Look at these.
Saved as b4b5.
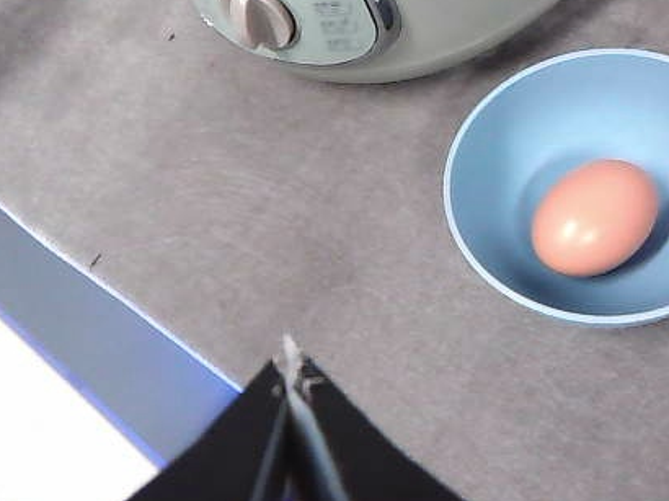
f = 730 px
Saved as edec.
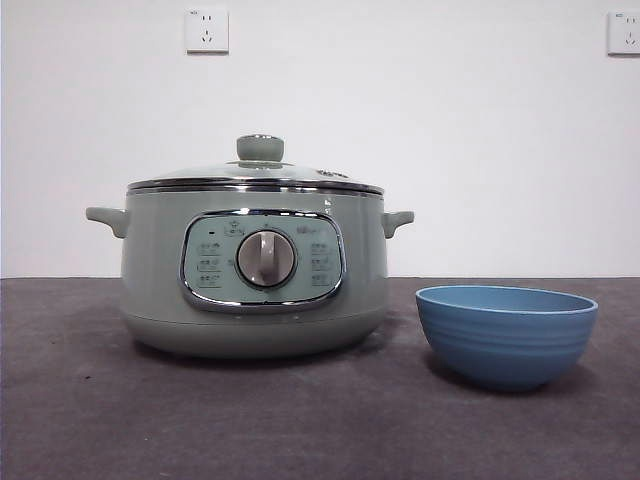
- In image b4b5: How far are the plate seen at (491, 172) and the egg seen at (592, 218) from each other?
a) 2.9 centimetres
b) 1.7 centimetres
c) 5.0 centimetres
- c
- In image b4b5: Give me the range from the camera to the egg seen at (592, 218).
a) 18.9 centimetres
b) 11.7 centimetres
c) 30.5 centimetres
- c
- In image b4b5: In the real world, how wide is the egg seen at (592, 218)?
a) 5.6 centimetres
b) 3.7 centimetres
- a
